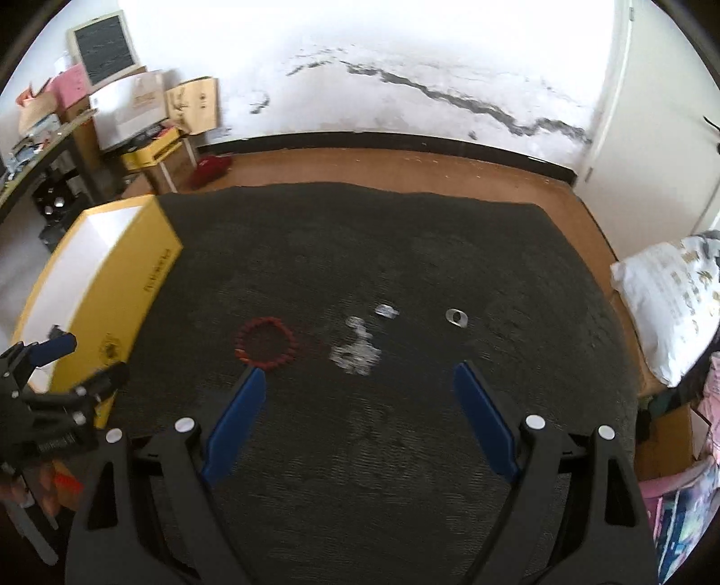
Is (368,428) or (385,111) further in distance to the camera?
(385,111)

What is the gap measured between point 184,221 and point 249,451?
0.397 m

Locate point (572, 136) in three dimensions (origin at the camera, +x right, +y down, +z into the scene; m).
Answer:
(1.254, -0.948, 1.079)

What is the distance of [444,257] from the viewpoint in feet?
1.132

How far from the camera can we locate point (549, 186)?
4.226 ft

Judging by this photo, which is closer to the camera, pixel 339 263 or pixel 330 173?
pixel 339 263

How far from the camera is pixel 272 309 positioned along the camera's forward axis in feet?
0.989

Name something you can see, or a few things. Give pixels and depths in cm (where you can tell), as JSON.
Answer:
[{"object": "yellow box", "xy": [135, 288], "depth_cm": 26.8}, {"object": "ring", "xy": [456, 317]}, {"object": "dark mat", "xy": [360, 252], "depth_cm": 35.0}, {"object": "red bead bracelet", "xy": [265, 344]}]

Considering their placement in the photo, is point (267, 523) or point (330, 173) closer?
point (267, 523)

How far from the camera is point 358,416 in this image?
0.768ft

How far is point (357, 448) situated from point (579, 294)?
0.358m

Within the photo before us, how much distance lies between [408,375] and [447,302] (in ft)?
0.327

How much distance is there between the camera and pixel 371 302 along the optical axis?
306 millimetres

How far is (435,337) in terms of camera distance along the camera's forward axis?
0.280 meters

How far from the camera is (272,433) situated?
8.75 inches

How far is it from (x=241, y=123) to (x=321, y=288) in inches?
62.26

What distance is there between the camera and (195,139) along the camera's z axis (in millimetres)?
1376

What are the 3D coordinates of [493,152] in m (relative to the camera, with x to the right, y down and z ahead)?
(0.759, -0.825, 1.315)
